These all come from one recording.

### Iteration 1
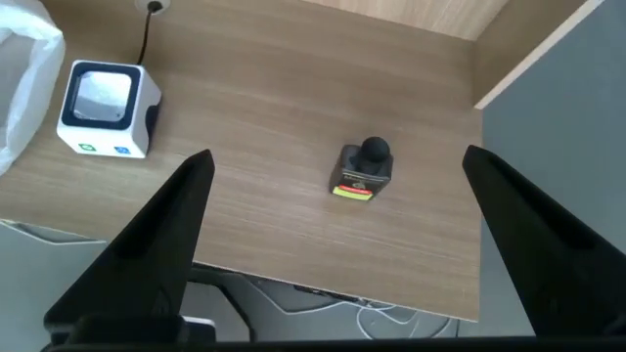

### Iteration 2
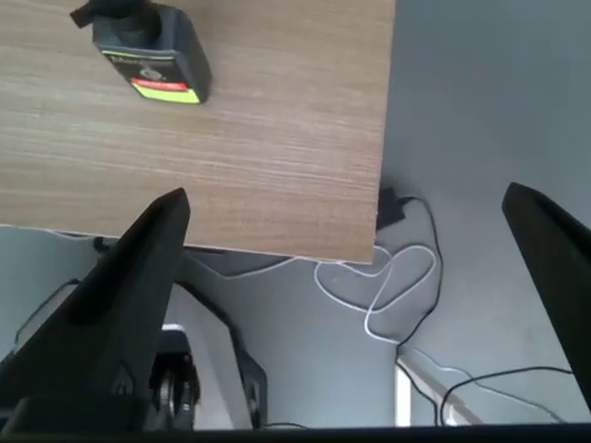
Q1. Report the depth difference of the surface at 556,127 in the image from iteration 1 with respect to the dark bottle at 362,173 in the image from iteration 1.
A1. 115.3 cm

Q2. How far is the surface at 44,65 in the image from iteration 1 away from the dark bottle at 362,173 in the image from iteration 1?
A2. 41.9 cm

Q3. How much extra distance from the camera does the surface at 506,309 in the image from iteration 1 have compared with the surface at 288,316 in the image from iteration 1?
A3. 16.3 cm

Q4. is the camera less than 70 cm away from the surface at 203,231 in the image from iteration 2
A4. yep

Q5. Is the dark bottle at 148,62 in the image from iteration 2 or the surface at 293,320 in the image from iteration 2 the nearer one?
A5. the dark bottle at 148,62 in the image from iteration 2

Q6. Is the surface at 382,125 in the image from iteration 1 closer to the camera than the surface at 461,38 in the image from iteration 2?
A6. yep

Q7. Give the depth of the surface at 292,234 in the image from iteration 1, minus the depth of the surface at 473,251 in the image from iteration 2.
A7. -72.5 cm

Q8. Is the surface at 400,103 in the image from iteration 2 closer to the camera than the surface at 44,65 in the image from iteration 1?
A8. nope

